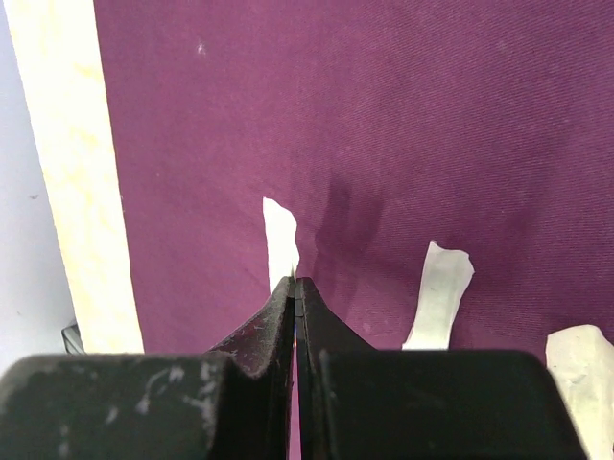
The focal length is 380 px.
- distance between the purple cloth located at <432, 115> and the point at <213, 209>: 13.2 cm
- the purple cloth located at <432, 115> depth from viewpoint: 11.7 cm
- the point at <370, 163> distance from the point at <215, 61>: 9.3 cm
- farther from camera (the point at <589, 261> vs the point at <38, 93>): The point at <38, 93>
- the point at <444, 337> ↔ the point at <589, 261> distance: 5.2 cm
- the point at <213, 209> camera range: 20.9 cm
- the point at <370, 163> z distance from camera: 13.6 cm
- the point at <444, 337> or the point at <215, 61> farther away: The point at <215, 61>
